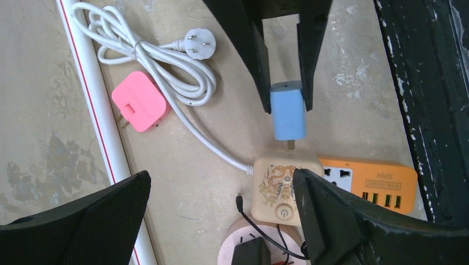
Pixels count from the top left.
If the photo were rotated 90 degrees counterclockwise, would the orange power strip appear above or below the pink adapter?
Answer: Above
If the gripper moved a little to the right in this view, would it get closer to the orange power strip?
Answer: Yes
